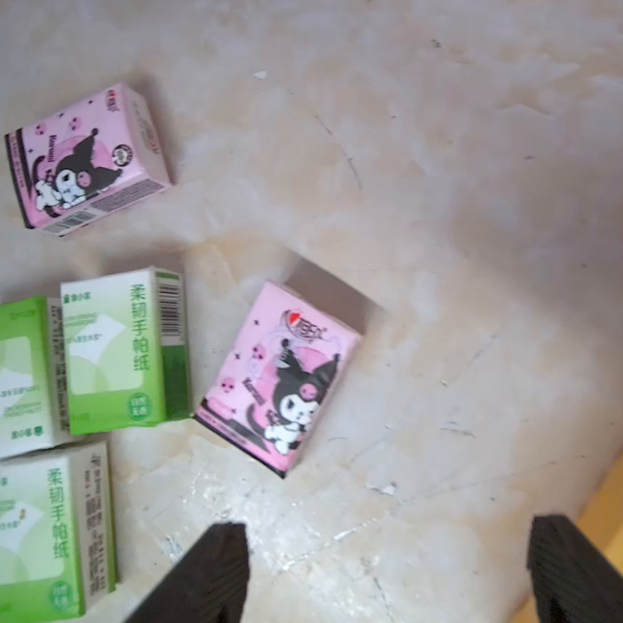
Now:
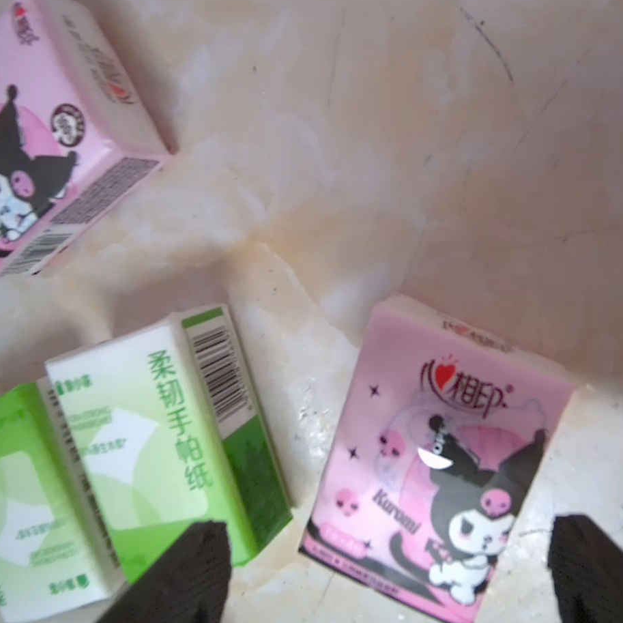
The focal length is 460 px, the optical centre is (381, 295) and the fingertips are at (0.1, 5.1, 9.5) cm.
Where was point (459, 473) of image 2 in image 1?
[292, 372]
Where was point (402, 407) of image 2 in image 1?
[269, 332]
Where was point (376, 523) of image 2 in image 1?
[241, 398]
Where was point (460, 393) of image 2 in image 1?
[300, 328]
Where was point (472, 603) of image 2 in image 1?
[286, 454]
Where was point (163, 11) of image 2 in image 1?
[187, 112]
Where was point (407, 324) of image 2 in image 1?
[279, 290]
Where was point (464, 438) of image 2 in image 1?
[297, 353]
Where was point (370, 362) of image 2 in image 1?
[257, 307]
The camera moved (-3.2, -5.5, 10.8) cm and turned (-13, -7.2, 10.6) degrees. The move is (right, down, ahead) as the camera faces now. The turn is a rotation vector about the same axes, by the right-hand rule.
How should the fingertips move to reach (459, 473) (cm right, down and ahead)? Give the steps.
In image 1: (292, 372)
Lens distortion: small
With the camera's turn undone = (292, 372) rotated by (13, 7.2, -10.6) degrees = (357, 276)
Parallax in y = 276 − 473 = -197 px
Pixels from centre = 276 − 295 = -19 px
Depth = (focal length × move down − pixels from centre × move ahead) ÷ parallax = (460 × (-5.5) − (-19) × 10.8) ÷ (-197) = (-2530 − (-205.2)) ÷ (-197) = -2324.8 ÷ (-197) = 11.8 cm
Right of the camera ≈ 2.0 cm
Down from the camera ≈ 4.3 cm
From the fingertips = (right, down, depth) − fingertips = (2.0, 4.3, 11.8) − (0.1, 5.1, 9.5) = (1.9, -0.8, 2.3) cm
Between the fingers? no
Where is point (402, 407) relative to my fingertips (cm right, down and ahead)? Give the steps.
In image 1: (269, 332)
Lens distortion: small
With the camera's turn undone = (269, 332) rotated by (13, 7.2, -10.6) degrees = (327, 242)
Parallax in y = 242 − 407 = -165 px
Pixels from centre = 242 − 295 = -53 px
Depth = (focal length × move down − pixels from centre × move ahead) ÷ parallax = (460 × (-5.5) − (-53) × 10.8) ÷ (-165) = (-2530 − (-572.4)) ÷ (-165) = -1957.6 ÷ (-165) = 11.9 cm
Right of the camera ≈ 0.6 cm
Down from the camera ≈ 2.7 cm
From the fingertips = (right, down, depth) − fingertips = (0.6, 2.7, 11.9) − (0.1, 5.1, 9.5) = (0.5, -2.4, 2.4) cm
Between the fingers? no
